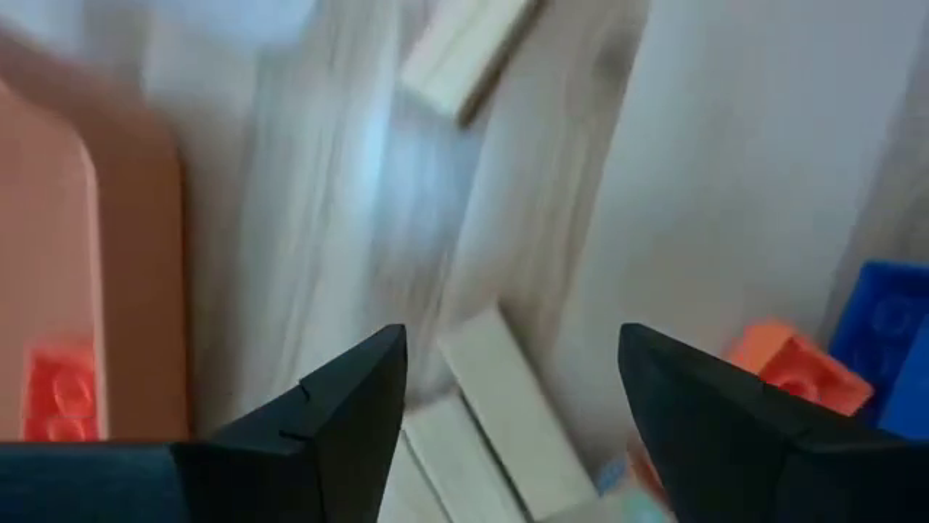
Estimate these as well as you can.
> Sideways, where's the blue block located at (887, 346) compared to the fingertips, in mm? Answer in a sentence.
Laterally, the blue block located at (887, 346) lies away from the gripper tips by 120 mm right.
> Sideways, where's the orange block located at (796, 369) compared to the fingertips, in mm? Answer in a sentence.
Laterally, the orange block located at (796, 369) lies away from the gripper tips by 94 mm right.
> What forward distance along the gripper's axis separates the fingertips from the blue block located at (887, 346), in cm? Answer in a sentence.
The remaining forward travel before the fingers are even with the blue block located at (887, 346) is 3.1 cm.
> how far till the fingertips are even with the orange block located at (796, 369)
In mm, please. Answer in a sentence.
Along where the gripper points, the separation between its tips and the orange block located at (796, 369) is 32 mm.
